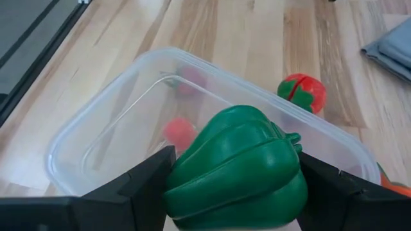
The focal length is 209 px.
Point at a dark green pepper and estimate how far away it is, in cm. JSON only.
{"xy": [239, 168], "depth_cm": 6.9}
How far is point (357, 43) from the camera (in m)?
0.263
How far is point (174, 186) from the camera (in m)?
0.084
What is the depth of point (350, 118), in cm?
21.5
